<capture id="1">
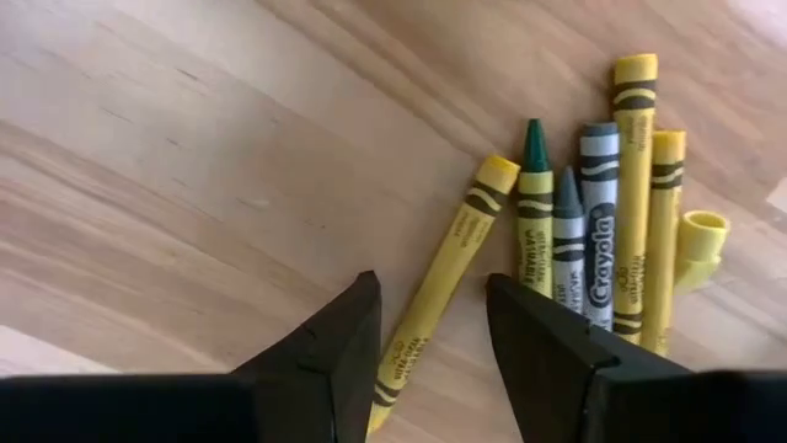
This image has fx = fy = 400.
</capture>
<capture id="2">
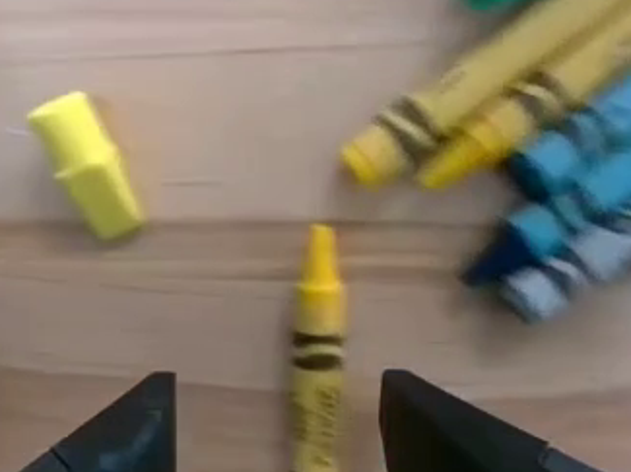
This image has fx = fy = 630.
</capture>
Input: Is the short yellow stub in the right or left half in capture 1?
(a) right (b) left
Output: a
